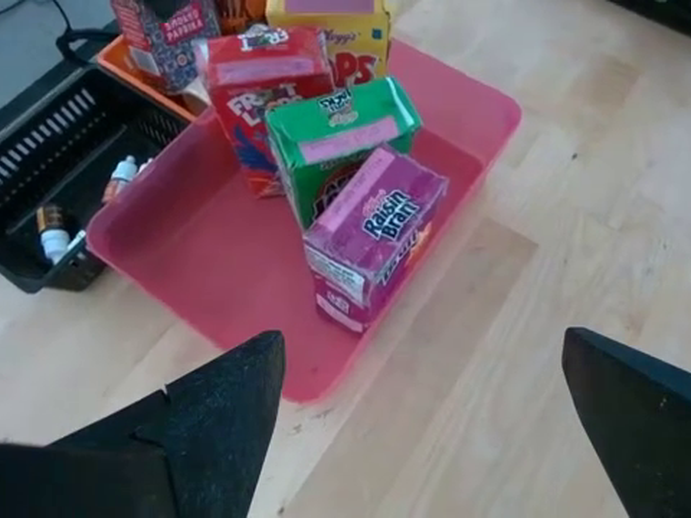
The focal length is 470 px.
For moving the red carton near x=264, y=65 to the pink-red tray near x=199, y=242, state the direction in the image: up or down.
down
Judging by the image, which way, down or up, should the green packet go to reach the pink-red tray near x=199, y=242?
down
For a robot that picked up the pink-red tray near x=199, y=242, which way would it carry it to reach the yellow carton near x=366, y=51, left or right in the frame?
right
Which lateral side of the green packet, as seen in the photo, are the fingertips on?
right
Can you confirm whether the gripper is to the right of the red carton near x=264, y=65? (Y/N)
Y
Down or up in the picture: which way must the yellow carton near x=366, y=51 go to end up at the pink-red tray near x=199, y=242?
down
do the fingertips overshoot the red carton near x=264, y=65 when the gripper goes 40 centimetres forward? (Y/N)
Y
